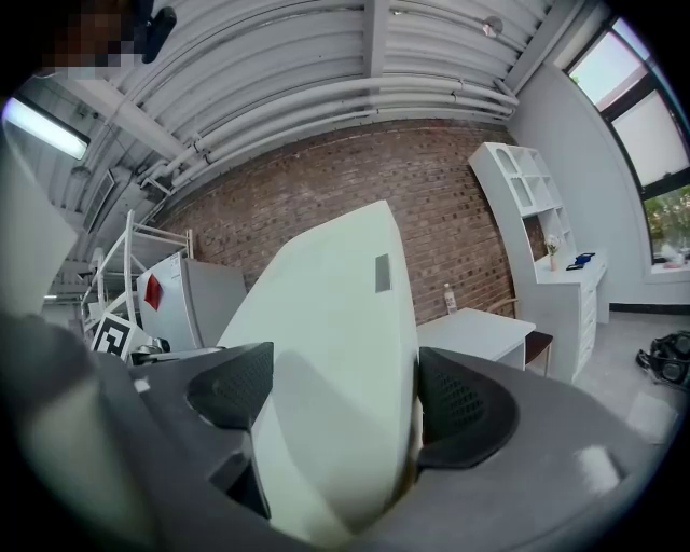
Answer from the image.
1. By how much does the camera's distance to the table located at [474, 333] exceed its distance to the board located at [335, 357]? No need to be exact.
59cm
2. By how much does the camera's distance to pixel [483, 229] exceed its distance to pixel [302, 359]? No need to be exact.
103cm
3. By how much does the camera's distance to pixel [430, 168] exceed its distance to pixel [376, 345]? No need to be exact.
110cm
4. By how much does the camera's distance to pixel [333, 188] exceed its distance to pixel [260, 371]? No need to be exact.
113cm
